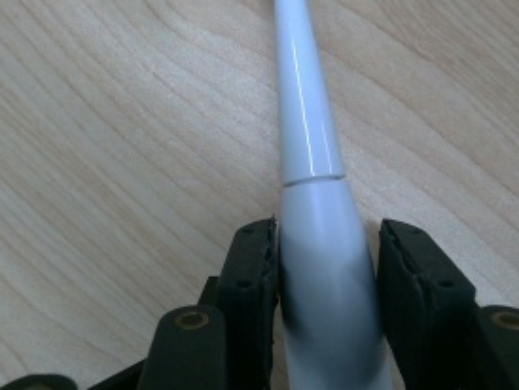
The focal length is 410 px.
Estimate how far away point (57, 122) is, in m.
0.112
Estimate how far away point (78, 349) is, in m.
0.112
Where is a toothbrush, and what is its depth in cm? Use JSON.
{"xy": [340, 375], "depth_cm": 8.1}
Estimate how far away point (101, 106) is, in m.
0.112
